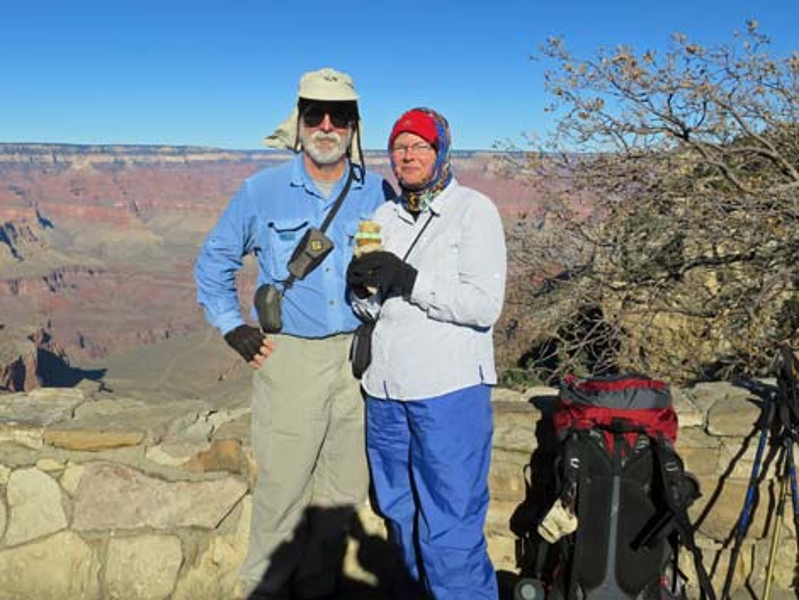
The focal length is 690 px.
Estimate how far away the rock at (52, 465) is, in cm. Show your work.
Edges: (35, 465), (65, 465)
True size ≈ 12.6 cm
Size in the image = 65 - 35 = 30 px
Depth = focal length * true size / size in the image = 690 * 12.6 / 30 = 289.8 cm
